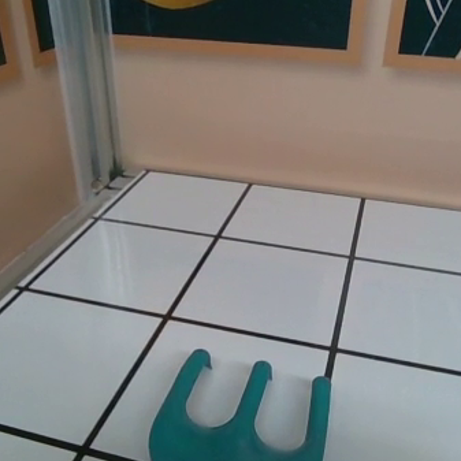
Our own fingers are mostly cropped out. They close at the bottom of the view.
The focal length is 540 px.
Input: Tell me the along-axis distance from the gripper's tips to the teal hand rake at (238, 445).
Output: 95 mm
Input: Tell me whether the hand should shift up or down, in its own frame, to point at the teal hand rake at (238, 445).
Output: down
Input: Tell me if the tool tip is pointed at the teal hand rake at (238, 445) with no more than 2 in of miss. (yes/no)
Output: no
